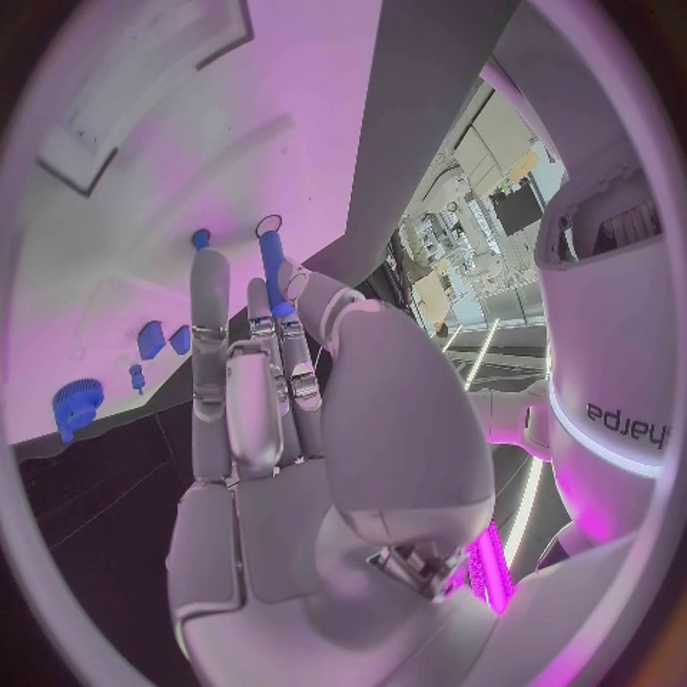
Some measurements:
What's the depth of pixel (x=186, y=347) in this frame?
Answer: 6.1 in.
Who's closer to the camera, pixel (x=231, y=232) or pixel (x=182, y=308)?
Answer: Pixel (x=231, y=232).
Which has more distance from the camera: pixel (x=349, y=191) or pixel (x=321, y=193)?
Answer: Pixel (x=349, y=191).
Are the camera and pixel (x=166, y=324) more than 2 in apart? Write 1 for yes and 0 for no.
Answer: 1
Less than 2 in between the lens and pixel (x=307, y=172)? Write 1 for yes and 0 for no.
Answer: 0
